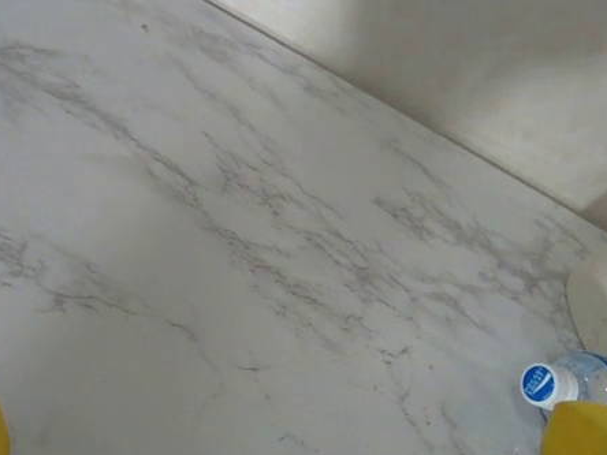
What distance separates the small bottle from the camera (inches)? A rough figure will do. Number only. 14
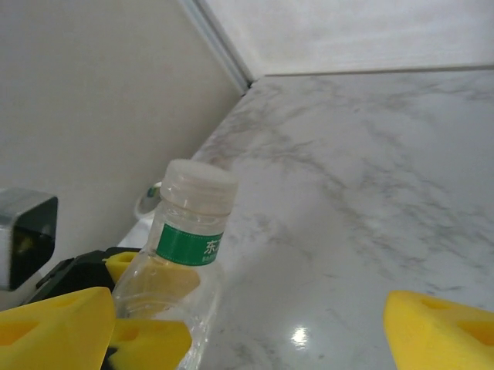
What distance separates the bottle from the camera (inches)? A rough figure will do. Number only. 6
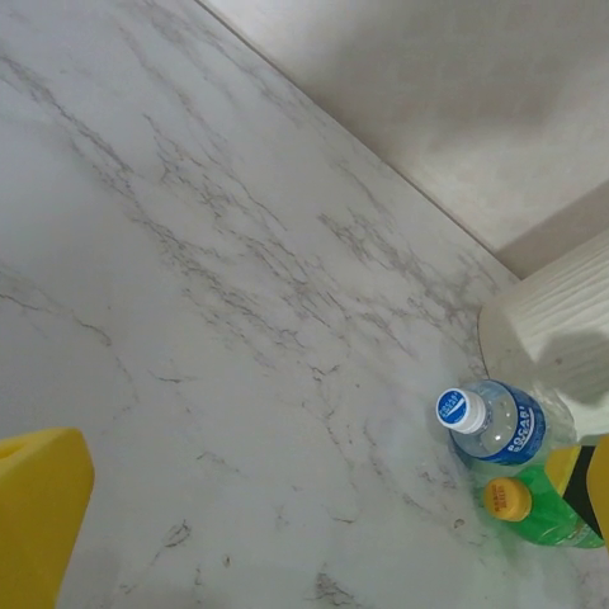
What distance separates the blue-capped bottle at (x=495, y=421) from the camera (inches)? A rough figure will do. Number only. 15
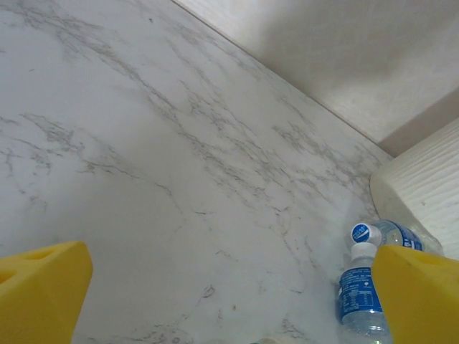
What distance separates the Pocari Sweat bottle at (x=363, y=326) from the camera (inches)? A rough figure will do. Number only. 11
